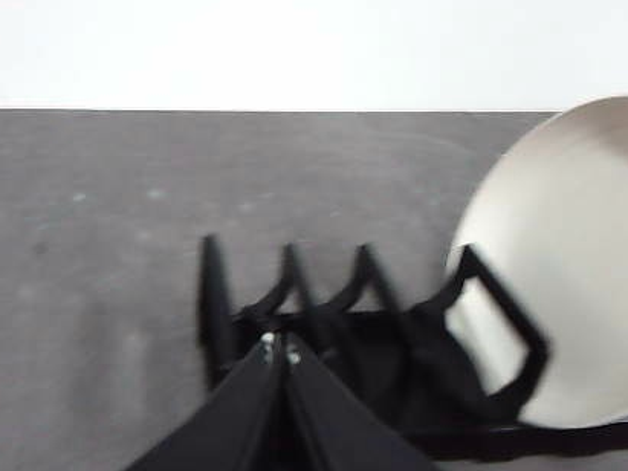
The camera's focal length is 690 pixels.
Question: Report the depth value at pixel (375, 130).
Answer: 79 centimeters

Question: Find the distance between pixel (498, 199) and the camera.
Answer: 49 centimeters

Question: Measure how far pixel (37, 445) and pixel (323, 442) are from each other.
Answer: 32 centimeters

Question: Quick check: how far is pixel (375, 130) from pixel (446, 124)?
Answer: 10 centimeters

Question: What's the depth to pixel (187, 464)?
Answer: 8 centimeters

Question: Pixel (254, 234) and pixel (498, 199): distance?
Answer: 20 centimeters

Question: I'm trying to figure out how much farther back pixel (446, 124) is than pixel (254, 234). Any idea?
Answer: 26 centimeters

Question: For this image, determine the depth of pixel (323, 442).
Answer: 9 centimeters

